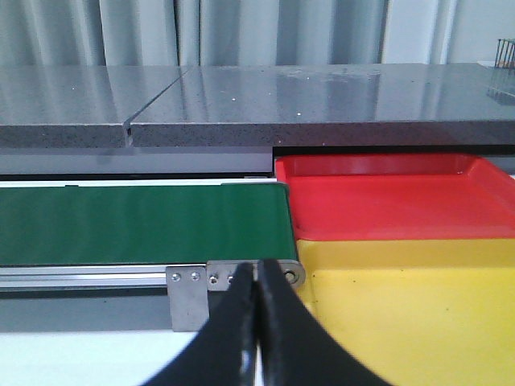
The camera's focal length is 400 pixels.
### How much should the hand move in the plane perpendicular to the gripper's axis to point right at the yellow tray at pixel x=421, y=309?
Right by 0.148 m, down by 0.166 m.

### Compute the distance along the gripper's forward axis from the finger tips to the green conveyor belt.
0.246 m.

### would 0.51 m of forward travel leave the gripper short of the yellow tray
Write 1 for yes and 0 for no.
0

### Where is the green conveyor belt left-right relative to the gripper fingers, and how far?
Left by 0.182 m.

